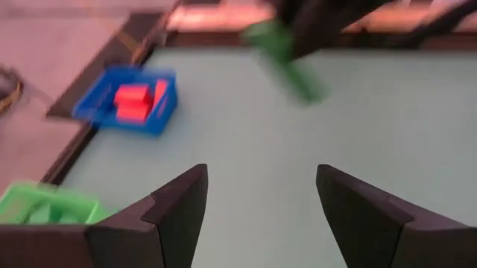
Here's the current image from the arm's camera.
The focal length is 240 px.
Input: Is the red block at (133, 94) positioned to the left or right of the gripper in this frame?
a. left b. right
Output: a
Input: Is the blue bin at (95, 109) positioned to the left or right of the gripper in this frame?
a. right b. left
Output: b
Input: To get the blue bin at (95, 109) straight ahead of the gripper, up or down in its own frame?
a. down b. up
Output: a
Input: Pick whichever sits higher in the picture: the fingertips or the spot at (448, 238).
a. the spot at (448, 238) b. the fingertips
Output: b
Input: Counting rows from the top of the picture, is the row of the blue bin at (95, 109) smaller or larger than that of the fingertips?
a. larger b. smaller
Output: b
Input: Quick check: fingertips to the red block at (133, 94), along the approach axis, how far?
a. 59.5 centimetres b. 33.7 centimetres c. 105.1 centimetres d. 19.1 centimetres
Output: b
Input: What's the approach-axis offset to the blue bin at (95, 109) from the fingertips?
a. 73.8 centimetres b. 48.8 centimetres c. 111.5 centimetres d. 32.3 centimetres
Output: d
